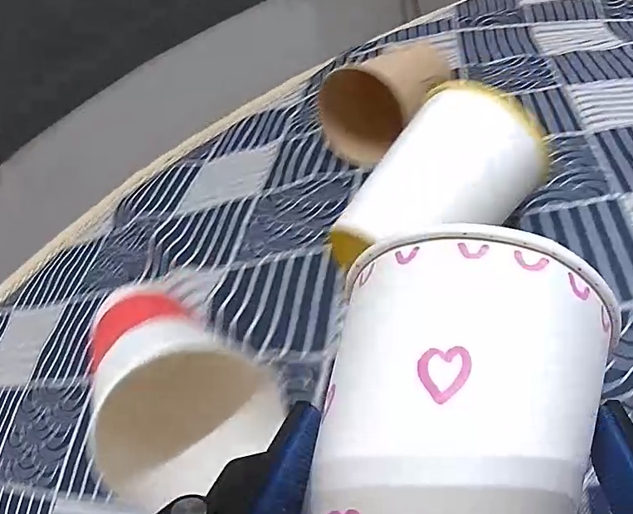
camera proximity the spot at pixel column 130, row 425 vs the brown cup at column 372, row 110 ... the spot at pixel column 130, row 425
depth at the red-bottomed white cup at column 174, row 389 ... 0.172 m
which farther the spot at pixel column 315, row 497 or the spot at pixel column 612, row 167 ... the spot at pixel column 612, row 167
